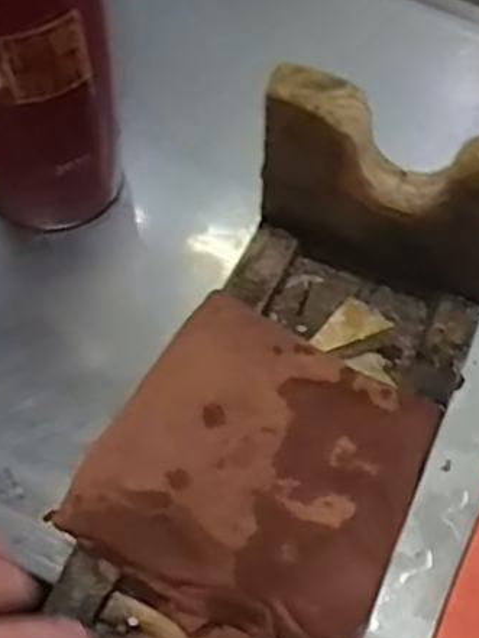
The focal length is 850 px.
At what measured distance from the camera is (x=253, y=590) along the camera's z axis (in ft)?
1.066

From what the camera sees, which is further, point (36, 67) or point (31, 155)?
point (31, 155)

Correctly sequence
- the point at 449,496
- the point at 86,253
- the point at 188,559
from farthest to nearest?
the point at 86,253 → the point at 449,496 → the point at 188,559

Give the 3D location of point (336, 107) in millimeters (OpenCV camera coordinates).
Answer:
(37, -79, 322)

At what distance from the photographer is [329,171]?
1.175 feet

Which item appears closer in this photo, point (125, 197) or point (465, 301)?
point (465, 301)

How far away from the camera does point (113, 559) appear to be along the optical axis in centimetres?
33.3

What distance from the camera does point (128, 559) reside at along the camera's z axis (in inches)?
13.12

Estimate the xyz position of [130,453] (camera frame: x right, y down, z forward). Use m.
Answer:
(-0.043, 0.054, 0.341)

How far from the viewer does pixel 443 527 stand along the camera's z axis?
0.382 m

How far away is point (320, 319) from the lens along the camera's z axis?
1.351 ft

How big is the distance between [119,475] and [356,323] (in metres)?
0.142

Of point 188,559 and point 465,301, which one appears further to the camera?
point 465,301

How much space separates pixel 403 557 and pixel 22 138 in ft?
0.828

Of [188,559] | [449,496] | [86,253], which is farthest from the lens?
[86,253]

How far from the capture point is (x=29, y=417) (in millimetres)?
405

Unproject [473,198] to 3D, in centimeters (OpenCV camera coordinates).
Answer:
(9.1, -4.6, 32.8)

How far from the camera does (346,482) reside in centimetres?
34.3

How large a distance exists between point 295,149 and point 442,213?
65 millimetres

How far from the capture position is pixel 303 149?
35.0cm

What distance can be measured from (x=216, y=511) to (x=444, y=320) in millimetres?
140

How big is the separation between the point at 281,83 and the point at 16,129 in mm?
126

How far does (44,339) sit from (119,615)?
0.155 m
